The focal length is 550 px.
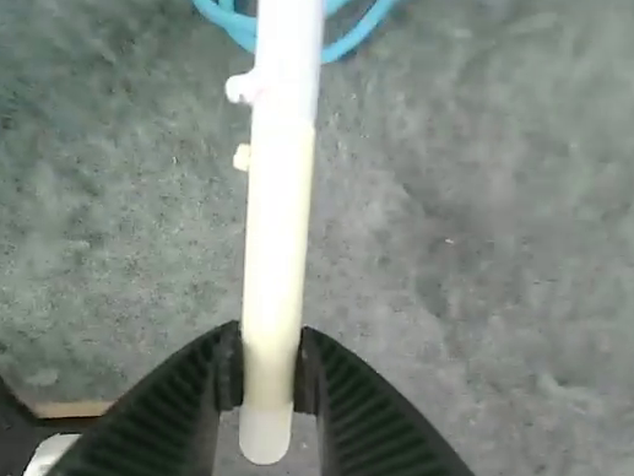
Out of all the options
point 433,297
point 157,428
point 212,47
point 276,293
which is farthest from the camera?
point 433,297

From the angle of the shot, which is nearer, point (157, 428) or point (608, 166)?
point (157, 428)

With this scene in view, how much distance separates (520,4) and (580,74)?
0.037 metres

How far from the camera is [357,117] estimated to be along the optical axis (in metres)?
0.223

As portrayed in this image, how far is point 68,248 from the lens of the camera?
0.231 metres

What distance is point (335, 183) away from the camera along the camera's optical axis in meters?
0.229

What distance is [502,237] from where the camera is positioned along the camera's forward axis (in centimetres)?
23.9

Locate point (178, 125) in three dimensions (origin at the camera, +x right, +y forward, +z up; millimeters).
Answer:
(-55, 220, 44)

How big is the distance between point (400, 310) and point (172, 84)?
134mm

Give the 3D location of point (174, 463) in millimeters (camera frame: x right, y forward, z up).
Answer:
(-23, 87, -36)

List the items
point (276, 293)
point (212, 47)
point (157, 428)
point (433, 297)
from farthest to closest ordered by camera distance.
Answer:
point (433, 297) > point (212, 47) > point (276, 293) > point (157, 428)

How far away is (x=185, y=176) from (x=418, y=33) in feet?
0.350

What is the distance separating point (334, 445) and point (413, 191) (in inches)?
5.99

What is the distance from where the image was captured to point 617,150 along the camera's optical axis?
0.759ft

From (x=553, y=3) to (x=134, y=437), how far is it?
0.212m

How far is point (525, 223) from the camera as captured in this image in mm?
238

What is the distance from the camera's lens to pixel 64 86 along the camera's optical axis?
21.4cm

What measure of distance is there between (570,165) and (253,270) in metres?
0.164

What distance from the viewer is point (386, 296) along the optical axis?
24.4cm

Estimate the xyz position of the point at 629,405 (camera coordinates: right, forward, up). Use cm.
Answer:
(14.9, 26.5, -8.0)

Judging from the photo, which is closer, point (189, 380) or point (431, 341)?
point (189, 380)

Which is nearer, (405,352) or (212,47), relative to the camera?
(212,47)

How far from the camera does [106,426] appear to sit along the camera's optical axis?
0.092 meters
